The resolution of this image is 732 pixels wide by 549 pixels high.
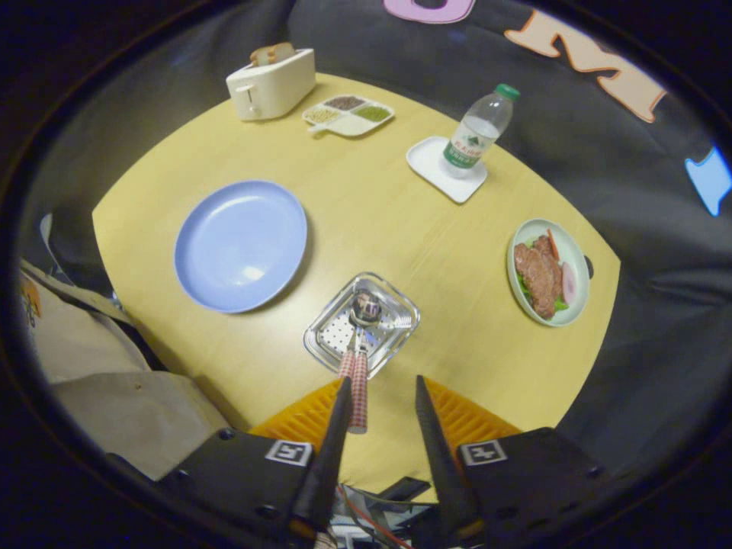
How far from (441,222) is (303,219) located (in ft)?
0.667

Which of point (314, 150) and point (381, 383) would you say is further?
point (314, 150)

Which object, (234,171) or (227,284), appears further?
(234,171)

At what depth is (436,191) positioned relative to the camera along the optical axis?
1.240 feet

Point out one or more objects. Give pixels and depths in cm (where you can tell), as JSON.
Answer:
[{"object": "blue plate", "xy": [239, 245], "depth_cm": 33.5}, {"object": "shiny wire cutlery holder", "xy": [362, 325]}, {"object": "fork", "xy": [396, 321]}]

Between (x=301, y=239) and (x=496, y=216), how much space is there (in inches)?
12.41

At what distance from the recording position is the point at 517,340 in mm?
318

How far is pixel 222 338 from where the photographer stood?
0.310 m

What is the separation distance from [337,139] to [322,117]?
0.083 m

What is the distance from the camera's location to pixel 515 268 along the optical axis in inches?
12.83

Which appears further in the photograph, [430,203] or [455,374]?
[430,203]

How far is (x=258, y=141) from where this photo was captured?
1.302 feet

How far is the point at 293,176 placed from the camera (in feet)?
1.232

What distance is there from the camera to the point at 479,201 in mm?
378

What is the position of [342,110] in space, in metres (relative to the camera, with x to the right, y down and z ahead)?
(-0.059, -0.388, 0.406)

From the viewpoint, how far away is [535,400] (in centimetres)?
29.1

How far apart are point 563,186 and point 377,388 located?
0.632m

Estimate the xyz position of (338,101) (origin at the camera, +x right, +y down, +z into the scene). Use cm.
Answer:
(-7.4, -43.5, 41.6)
